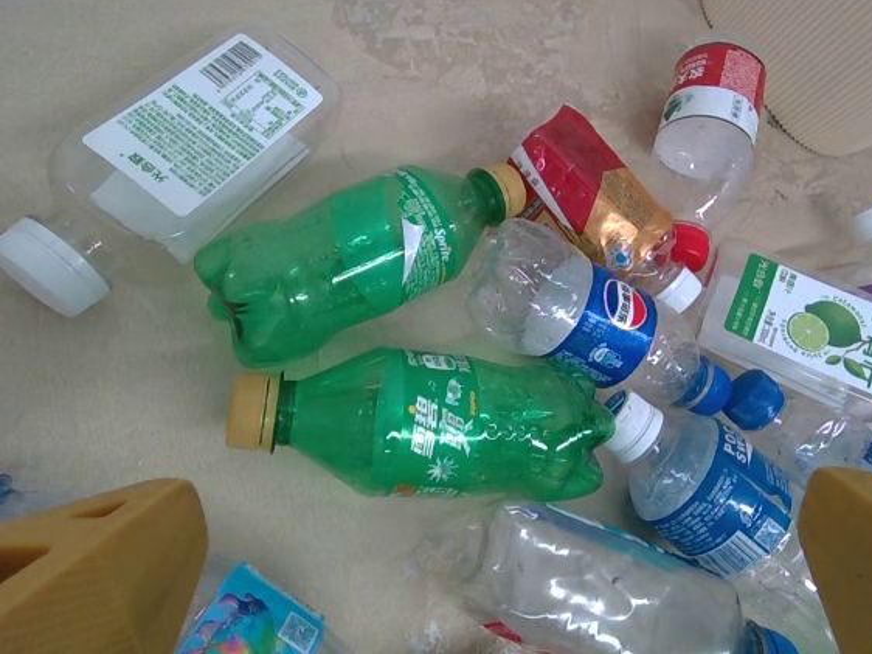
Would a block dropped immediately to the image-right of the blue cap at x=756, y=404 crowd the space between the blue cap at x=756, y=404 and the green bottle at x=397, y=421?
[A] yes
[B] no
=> [B]
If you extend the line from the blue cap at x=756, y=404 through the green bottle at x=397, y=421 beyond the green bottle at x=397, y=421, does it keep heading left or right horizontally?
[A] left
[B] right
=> [A]
